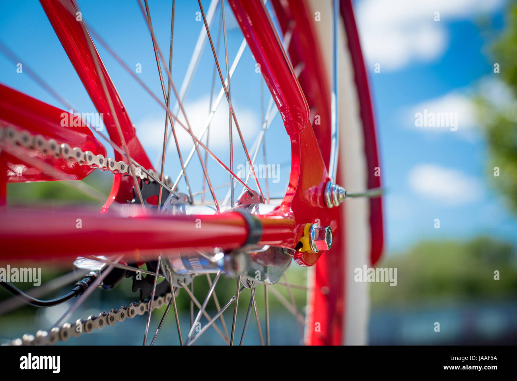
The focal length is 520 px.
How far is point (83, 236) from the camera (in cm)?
28.4
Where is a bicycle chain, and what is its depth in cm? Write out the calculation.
Pixel: (90, 323)
Opposite edges: (8, 344), (171, 297)
Apparent size = √((171 − 8)² + (344 − 297)²) = 170 px
True size ≈ 13.5 cm
Distance = focal length × true size / apparent size = 520 × 13.5 / 170 = 41.3 cm
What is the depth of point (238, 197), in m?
0.475
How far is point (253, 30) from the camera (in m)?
0.437
